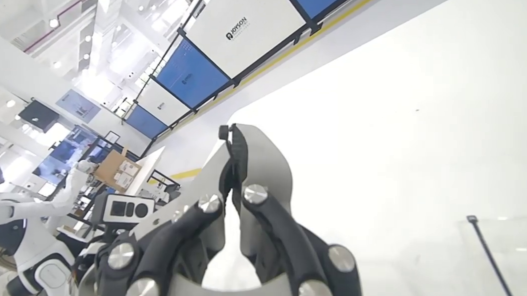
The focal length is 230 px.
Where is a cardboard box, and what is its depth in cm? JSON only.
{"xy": [116, 171], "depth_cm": 151.0}
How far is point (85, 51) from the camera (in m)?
6.460
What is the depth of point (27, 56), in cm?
429.0
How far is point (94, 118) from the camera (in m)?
4.452
